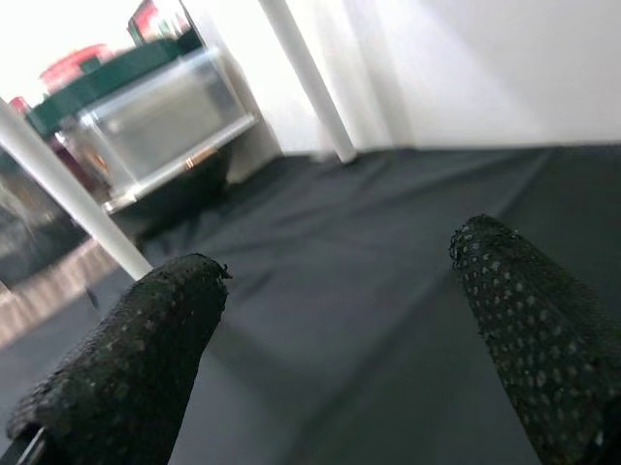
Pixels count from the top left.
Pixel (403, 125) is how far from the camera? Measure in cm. Around 60.5 centimeters.
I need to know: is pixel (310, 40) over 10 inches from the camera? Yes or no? Yes.
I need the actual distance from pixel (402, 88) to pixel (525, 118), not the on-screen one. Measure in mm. Around 185 millimeters.
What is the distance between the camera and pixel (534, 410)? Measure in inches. Around 2.8 inches.
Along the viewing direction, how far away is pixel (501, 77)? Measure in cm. Around 43.7 centimeters.
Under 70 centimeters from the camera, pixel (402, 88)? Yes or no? Yes.
